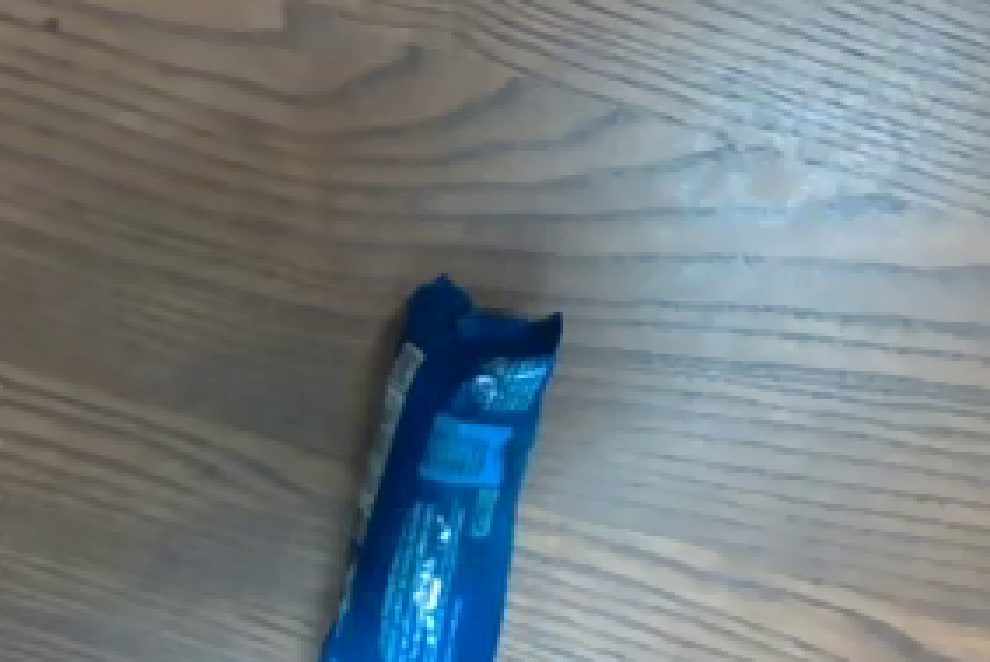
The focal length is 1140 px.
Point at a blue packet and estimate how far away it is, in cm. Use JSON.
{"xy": [425, 614], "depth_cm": 30.6}
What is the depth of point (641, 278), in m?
0.336
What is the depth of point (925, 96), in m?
0.331
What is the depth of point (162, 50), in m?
0.320
